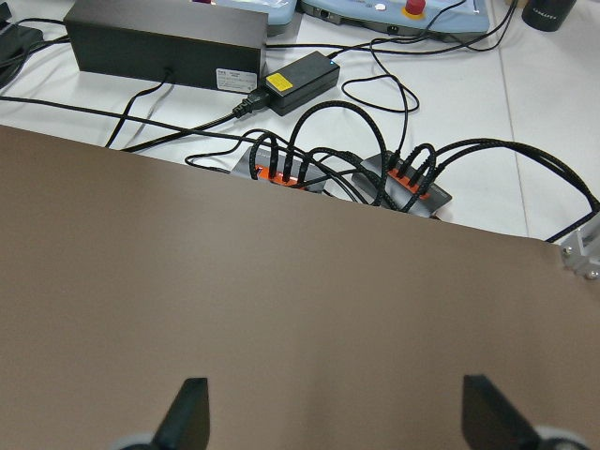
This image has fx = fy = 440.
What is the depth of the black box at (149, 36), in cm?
47.7
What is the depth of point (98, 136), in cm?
46.8
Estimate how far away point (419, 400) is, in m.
0.284
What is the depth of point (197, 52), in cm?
49.7
